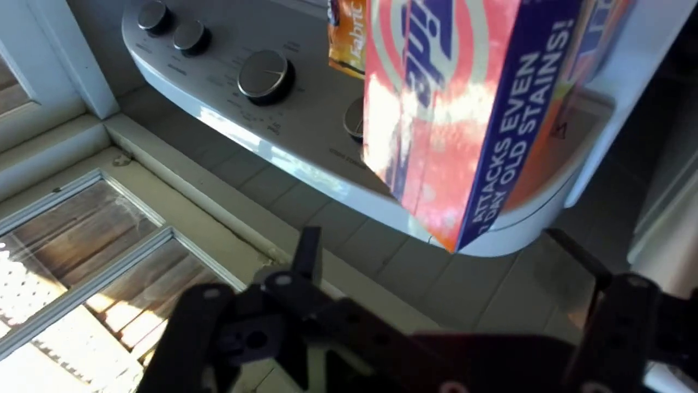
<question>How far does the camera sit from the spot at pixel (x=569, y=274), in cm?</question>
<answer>13.5 centimeters.</answer>
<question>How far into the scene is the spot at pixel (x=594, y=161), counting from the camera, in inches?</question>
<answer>16.0 inches.</answer>
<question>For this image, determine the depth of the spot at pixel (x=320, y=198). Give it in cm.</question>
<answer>73.5 centimeters.</answer>
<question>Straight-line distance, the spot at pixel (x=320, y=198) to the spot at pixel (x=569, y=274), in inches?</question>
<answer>24.2 inches.</answer>
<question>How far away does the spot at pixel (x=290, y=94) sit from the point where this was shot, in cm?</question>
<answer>47.1 centimeters.</answer>
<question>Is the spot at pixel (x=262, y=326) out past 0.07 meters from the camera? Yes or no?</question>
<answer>Yes.</answer>
